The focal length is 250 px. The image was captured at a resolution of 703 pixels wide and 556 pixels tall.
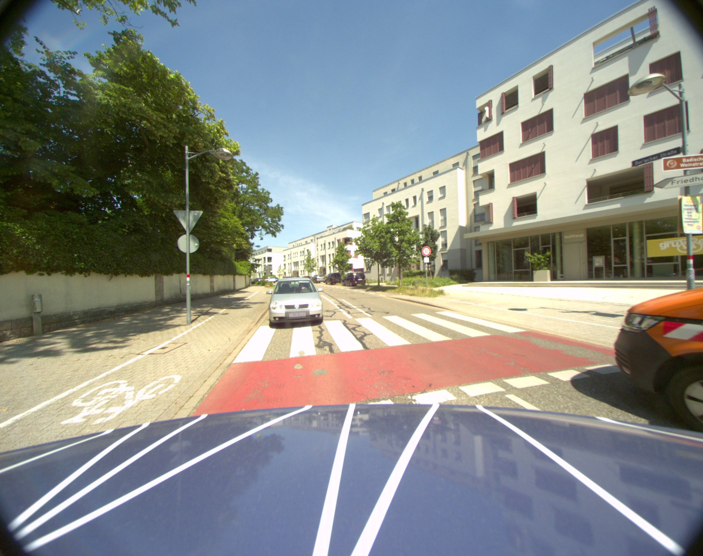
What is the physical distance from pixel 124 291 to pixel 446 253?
30713 mm

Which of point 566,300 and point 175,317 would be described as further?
point 566,300

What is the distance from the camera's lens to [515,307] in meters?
9.82

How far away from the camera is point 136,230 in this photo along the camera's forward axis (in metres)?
9.67

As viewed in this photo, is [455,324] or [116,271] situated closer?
[455,324]

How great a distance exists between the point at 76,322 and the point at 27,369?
3872 millimetres

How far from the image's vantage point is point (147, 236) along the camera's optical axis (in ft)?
32.9

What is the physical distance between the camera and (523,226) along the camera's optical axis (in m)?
18.0

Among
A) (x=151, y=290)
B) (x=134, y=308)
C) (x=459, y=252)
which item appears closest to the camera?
(x=134, y=308)

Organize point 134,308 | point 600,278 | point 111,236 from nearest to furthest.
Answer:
point 111,236 → point 134,308 → point 600,278

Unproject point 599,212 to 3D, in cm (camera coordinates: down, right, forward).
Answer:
(-440, 1590, 1592)

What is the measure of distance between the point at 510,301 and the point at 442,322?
20.3ft

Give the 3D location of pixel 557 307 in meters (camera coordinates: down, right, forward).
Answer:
(1.04, 7.96, 9.62)

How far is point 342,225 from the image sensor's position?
5979cm

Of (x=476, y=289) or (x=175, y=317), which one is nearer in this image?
(x=175, y=317)

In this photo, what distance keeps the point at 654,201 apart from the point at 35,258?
27039 mm

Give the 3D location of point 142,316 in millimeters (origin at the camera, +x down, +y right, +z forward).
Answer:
(1416, -8413, 9865)

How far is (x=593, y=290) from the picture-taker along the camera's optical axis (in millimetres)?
13679

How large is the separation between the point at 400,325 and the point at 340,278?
94.2ft

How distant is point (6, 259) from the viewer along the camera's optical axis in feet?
19.5

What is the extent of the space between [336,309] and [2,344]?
942cm

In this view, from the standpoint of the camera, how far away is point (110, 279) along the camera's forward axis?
29.3 ft

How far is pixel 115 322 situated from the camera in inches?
349
